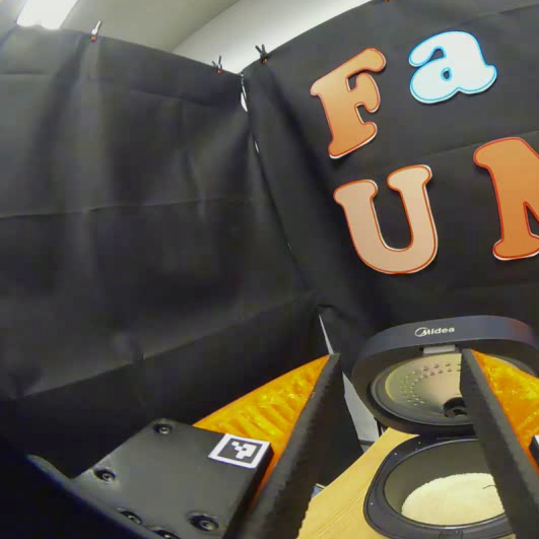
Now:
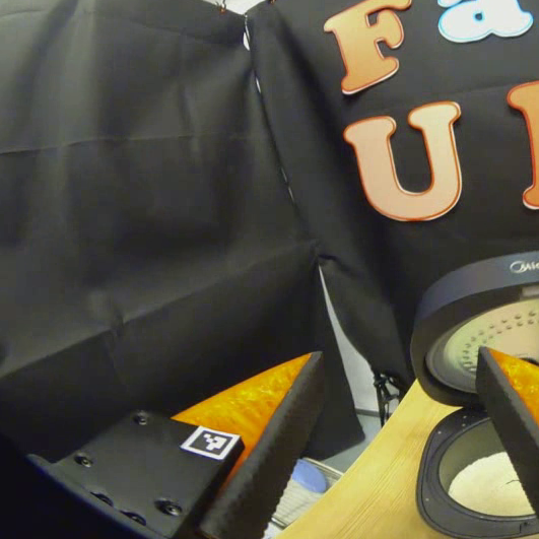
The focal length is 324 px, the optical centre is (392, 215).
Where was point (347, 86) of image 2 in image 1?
[333, 151]
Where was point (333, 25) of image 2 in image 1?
[318, 89]
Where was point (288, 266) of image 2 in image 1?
[290, 313]
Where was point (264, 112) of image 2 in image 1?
[263, 173]
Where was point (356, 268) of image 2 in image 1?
[353, 315]
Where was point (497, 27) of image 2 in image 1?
[463, 85]
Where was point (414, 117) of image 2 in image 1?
[392, 180]
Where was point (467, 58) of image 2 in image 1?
[437, 118]
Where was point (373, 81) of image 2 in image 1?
[355, 146]
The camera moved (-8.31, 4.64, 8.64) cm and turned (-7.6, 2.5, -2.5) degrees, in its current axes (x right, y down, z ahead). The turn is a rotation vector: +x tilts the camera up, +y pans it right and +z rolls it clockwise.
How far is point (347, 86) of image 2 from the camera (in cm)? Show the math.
In image 1: (333, 151)
Lens distortion: too large to triangulate
Estimated depth ≈ 85.6 cm
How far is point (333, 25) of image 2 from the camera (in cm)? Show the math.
In image 1: (318, 89)
Lens distortion: too large to triangulate
Estimated depth ≈ 83.9 cm
